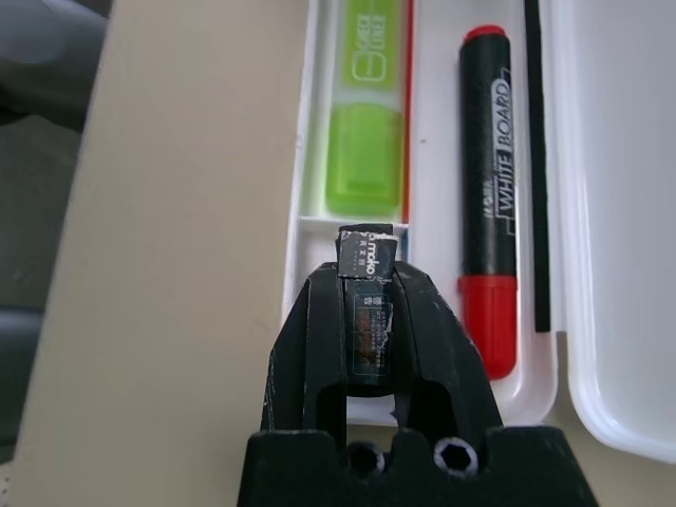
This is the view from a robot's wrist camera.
Who's closer to the camera, the spot at pixel (68, 415) or the spot at pixel (287, 33)?
Answer: The spot at pixel (68, 415).
how far away is the green stick at (363, 149) from the camera in this shot
Measure in cm.
Answer: Approximately 14.4 cm.
As seen in the photo, which lies farther from the camera: the spot at pixel (304, 413) or the spot at pixel (242, 183)?
Answer: The spot at pixel (242, 183).
Depth reading at the spot at pixel (413, 233) (cm)?
Answer: Approximately 14.3 cm.
How far off is the spot at pixel (389, 174) from whoever took this picture (cm)?
Answer: Approximately 14.3 cm.
If you measured straight from the spot at pixel (68, 415) to the green stick at (363, 149) with a ruler, what would you get (cm)?
Answer: Approximately 12.9 cm.
Can you measure the spot at pixel (413, 233) to the spot at pixel (263, 90) (cm)?
Answer: Approximately 7.9 cm.
